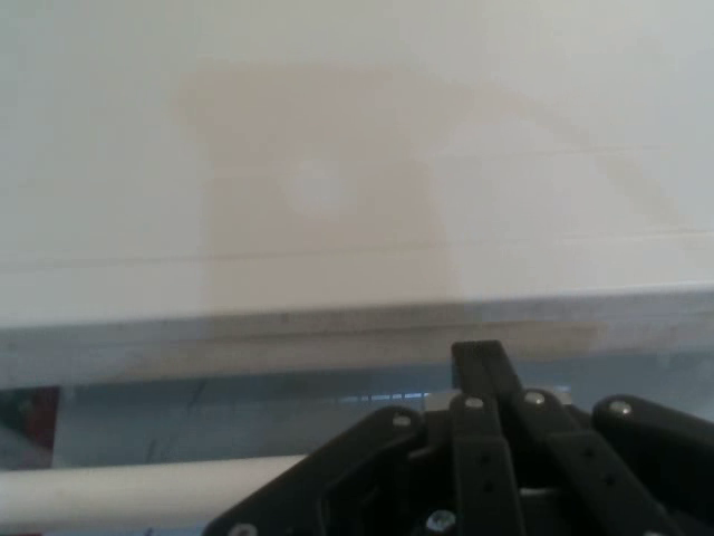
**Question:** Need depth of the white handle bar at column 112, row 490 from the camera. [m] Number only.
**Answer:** 0.20

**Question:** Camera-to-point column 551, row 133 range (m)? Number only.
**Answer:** 0.25

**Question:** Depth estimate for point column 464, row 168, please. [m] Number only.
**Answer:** 0.24

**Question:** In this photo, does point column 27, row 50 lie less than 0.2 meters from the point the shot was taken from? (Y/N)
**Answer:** N

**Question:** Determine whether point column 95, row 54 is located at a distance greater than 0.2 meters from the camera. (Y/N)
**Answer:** Y

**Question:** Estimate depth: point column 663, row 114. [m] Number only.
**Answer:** 0.25

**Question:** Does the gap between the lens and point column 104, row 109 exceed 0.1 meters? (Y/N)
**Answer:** Y

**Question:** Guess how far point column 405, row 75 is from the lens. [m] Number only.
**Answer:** 0.26

